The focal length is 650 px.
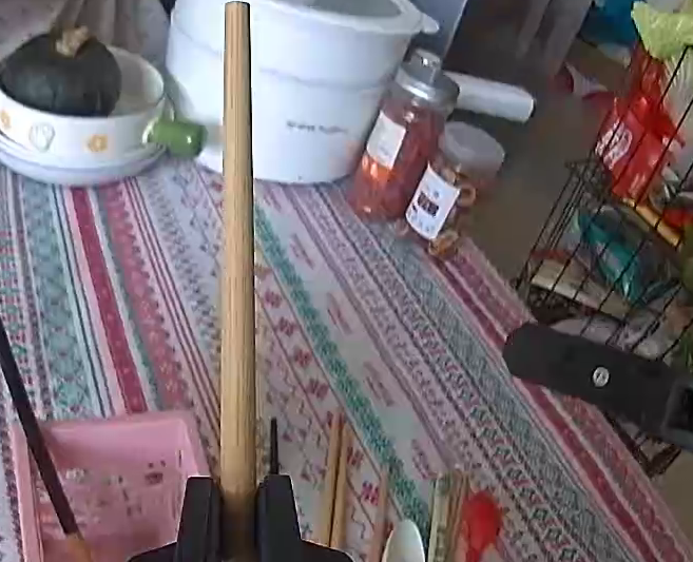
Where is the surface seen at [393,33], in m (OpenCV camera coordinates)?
(0.046, -0.212, 0.529)

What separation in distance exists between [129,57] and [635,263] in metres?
0.552

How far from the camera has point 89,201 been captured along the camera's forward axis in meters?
0.508

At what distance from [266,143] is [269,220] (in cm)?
7.0

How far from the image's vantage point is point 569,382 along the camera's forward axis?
191 millimetres

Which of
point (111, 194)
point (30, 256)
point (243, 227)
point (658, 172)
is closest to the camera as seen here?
point (243, 227)

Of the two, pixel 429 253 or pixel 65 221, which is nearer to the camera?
pixel 65 221

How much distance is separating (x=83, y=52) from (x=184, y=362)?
27.6 centimetres

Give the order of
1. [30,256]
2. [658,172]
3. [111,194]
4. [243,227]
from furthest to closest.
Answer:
1. [658,172]
2. [111,194]
3. [30,256]
4. [243,227]

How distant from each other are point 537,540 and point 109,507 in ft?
0.929

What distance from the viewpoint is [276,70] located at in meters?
0.522

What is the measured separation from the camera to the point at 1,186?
485 millimetres

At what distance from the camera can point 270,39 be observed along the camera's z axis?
50.5 centimetres

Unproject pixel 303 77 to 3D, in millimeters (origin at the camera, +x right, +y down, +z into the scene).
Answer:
(-33, -172, 528)

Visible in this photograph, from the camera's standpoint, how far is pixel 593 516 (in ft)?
1.405

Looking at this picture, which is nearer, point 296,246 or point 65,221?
point 65,221

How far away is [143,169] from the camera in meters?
0.548

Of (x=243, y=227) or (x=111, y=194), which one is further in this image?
(x=111, y=194)

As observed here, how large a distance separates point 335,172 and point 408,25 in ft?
0.521

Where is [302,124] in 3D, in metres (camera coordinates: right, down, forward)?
(-0.037, -0.138, 0.561)

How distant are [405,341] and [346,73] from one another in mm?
231

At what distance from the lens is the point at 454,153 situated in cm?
54.5

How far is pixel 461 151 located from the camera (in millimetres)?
542
